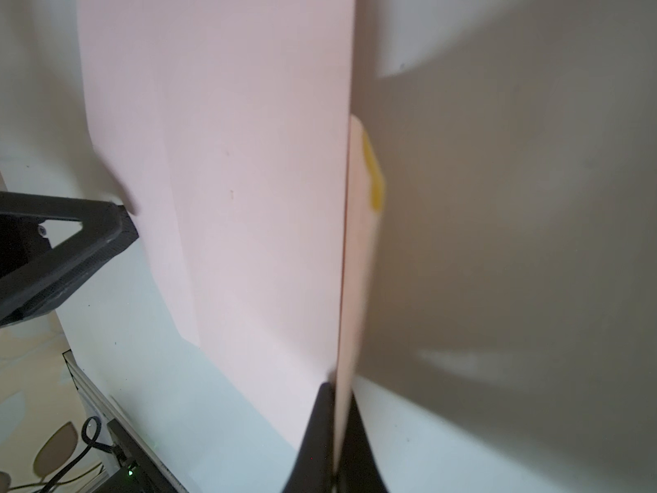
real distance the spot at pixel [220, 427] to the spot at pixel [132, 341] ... 13.3 cm
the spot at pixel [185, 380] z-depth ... 21.4 cm
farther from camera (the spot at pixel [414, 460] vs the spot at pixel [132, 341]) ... the spot at pixel [132, 341]
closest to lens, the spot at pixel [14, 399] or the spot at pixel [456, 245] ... the spot at pixel [456, 245]
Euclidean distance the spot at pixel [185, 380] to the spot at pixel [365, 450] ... 19.6 cm
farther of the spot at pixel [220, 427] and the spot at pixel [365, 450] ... the spot at pixel [220, 427]
